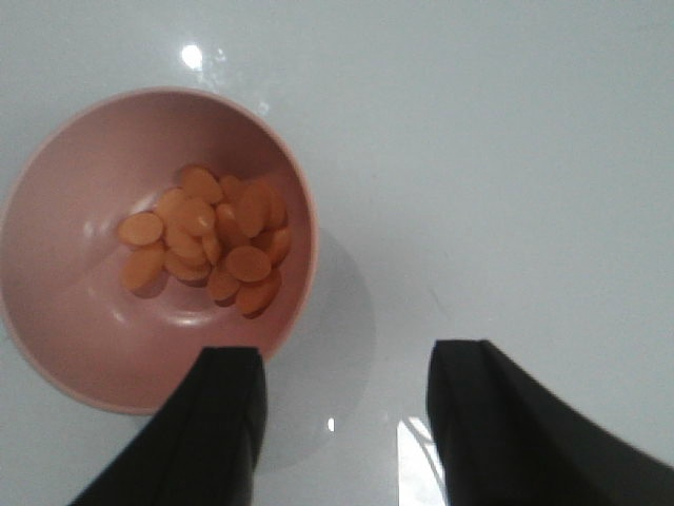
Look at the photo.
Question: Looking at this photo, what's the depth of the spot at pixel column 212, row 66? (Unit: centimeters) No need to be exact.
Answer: 29 centimetres

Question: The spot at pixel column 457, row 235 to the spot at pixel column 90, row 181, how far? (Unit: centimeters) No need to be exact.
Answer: 19 centimetres

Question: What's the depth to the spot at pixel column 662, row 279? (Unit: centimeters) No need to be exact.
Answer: 27 centimetres

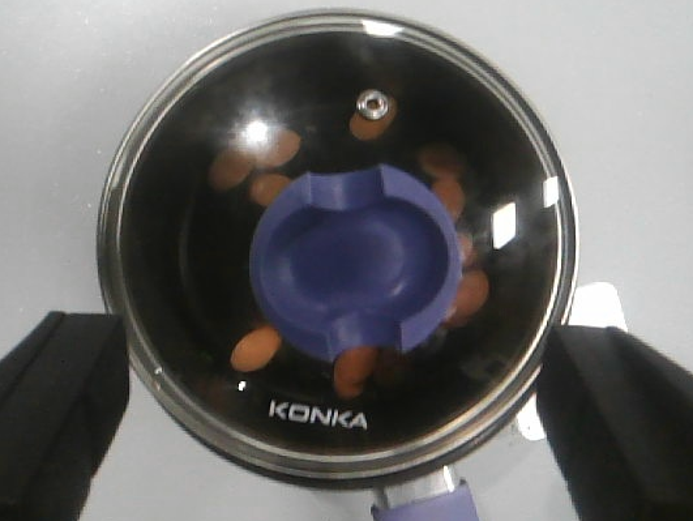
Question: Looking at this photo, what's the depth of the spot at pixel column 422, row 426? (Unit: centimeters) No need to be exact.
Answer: 24 centimetres

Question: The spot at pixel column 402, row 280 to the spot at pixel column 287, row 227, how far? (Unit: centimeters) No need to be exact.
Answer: 4 centimetres

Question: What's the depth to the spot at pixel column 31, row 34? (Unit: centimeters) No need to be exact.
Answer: 31 centimetres

